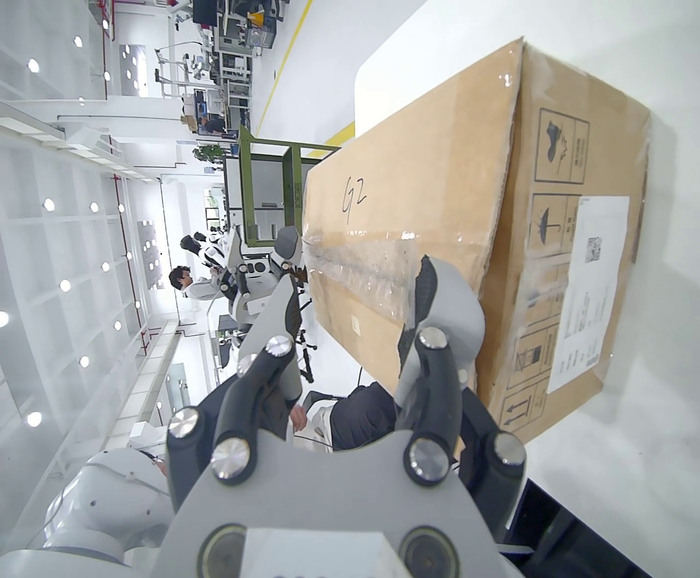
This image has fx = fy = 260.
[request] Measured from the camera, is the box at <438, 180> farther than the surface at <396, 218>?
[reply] No
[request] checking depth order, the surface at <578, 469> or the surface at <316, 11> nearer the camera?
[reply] The surface at <578, 469>
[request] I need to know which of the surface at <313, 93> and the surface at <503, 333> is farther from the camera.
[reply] The surface at <313, 93>
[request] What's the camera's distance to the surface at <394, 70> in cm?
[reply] Approximately 40.9 cm
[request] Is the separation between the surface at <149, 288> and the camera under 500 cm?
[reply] No
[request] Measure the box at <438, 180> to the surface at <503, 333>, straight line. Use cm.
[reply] Approximately 9.2 cm
